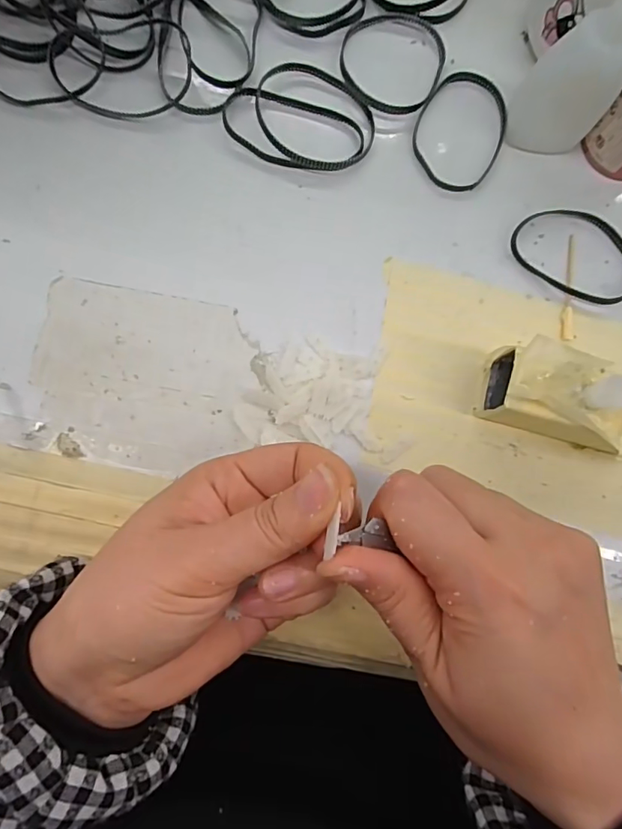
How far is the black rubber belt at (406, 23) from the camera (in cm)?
27.3
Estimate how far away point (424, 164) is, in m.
0.272
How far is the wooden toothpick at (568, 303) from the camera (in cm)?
26.9
